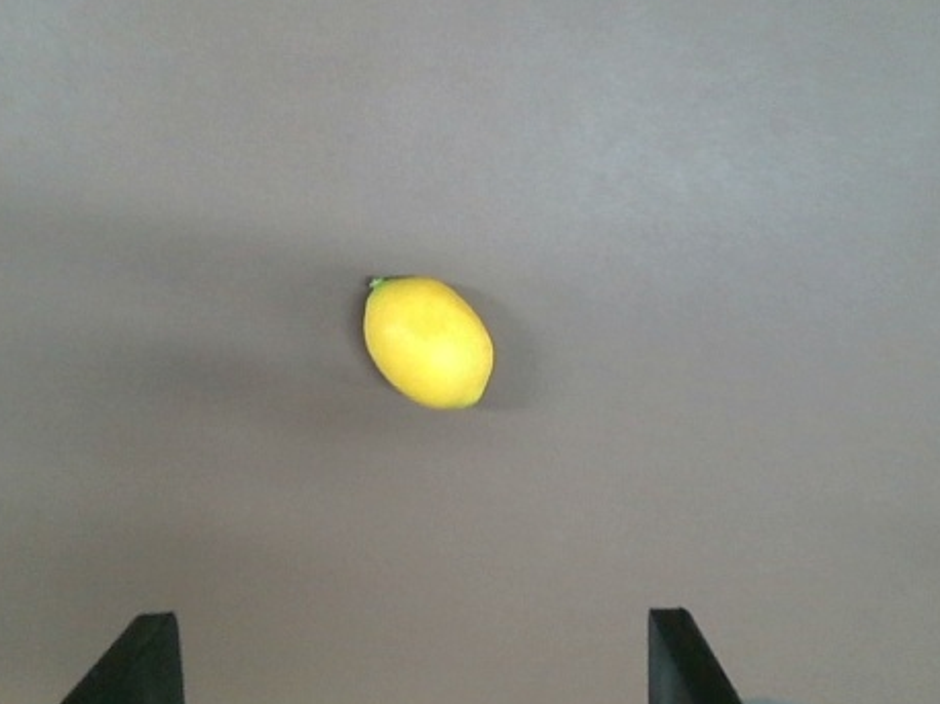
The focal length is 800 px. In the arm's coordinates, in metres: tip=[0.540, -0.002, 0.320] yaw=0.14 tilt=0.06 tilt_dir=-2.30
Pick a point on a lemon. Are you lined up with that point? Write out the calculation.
Lemon: pixel (429, 343)
Where the gripper would land: (468, 362)
Offset right in the image: about -0.021 m
Offset up in the image: about 0.011 m
Image right, in the arm's axes = (cos(yaw), sin(yaw)) = (cos(0.14), sin(0.14)) = (0.990, 0.140)
Image up, in the arm's axes = (-sin(yaw), cos(yaw)) = (-0.140, 0.990)
Move = offset right * image right + offset up * image up = -0.021 * (0.990, 0.140) + 0.011 * (-0.140, 0.990) = (-0.022, 0.008) m
Target = tip + move = (0.540, -0.002) + (-0.022, 0.008) = (0.518, 0.006) m
Length of the move = sqrt((-0.022)^2 + 0.008^2) = 0.023 m
Lined up (within 0.02 m)? 0.023 >= 0.02, so no
